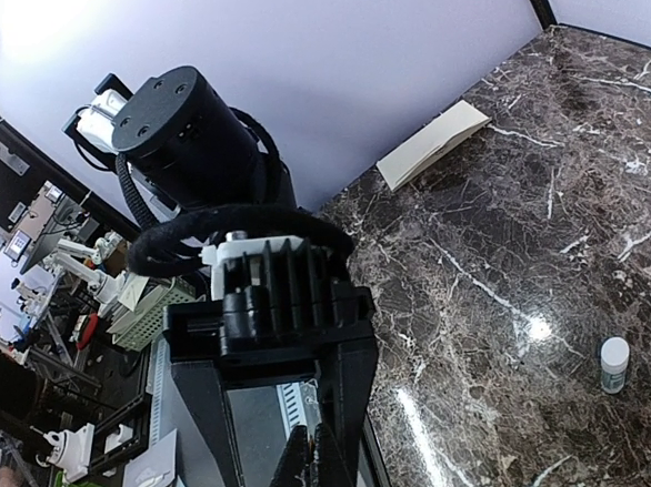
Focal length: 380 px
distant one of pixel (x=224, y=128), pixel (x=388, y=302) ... pixel (x=388, y=302)
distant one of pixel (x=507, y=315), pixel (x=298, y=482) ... pixel (x=507, y=315)
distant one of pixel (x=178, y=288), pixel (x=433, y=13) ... pixel (x=178, y=288)
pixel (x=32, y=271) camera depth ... 312.0 centimeters
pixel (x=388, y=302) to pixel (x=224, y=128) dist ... 39.3 centimeters
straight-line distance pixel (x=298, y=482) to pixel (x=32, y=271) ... 429.6 centimeters
